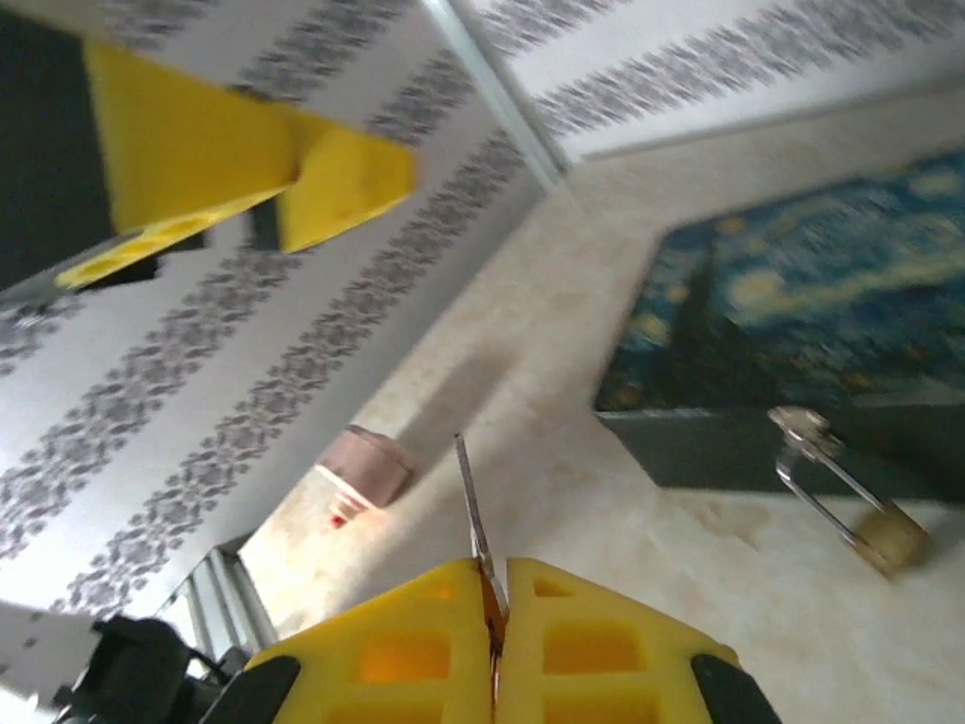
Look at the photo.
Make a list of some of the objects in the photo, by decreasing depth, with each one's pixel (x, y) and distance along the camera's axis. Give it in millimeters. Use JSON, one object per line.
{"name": "pink bottle", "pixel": [368, 469], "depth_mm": 556}
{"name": "starry night box", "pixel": [845, 302], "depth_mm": 296}
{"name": "brass padlock", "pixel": [888, 539], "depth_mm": 274}

